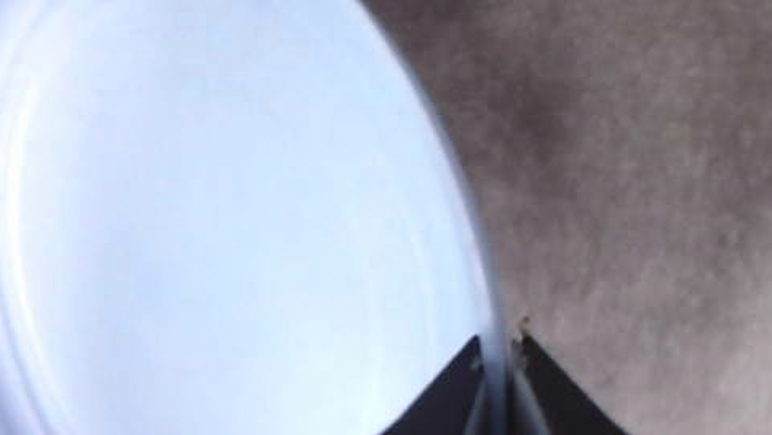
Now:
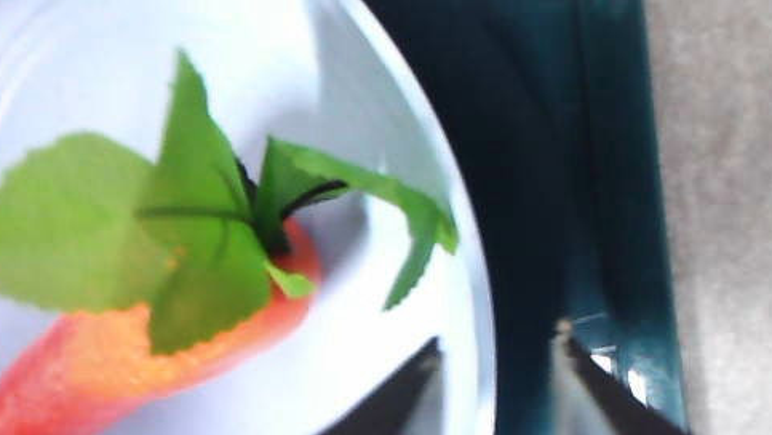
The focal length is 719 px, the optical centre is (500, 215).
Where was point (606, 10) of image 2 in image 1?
out of view
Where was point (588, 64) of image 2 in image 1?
out of view
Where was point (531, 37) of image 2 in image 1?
out of view
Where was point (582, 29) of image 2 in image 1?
out of view
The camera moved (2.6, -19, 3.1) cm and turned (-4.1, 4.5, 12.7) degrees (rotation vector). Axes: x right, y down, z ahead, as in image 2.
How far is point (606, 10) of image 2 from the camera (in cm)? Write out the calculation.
In image 1: out of view, so can't triangulate
Depth ≈ 13.5 cm
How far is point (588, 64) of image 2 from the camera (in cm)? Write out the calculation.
In image 1: out of view, so can't triangulate
Depth ≈ 13.8 cm
